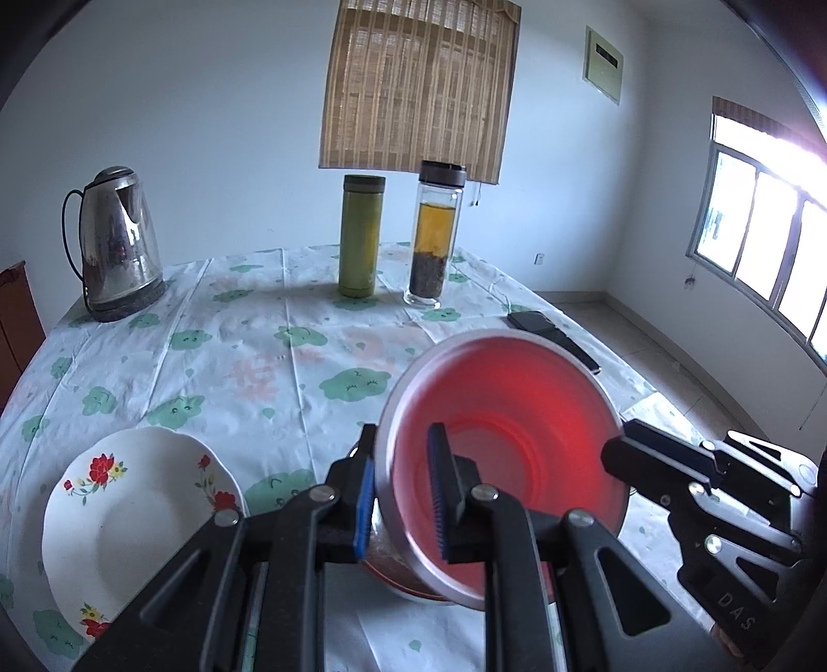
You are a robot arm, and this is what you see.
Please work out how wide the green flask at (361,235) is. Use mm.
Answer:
I'd estimate 57 mm.
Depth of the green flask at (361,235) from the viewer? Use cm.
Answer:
It's about 43.1 cm away.
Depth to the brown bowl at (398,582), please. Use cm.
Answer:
Estimated at 12.7 cm.
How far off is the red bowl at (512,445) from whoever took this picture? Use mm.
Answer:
The depth is 159 mm.
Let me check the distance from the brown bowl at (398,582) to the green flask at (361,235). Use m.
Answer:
The distance is about 0.420 m.
